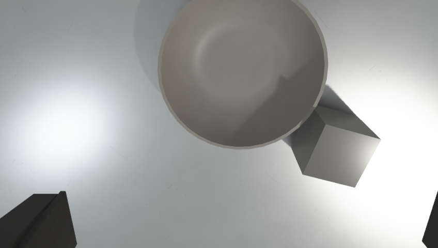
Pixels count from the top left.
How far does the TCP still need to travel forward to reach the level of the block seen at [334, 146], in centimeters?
18.0 centimeters
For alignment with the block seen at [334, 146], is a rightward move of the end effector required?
yes
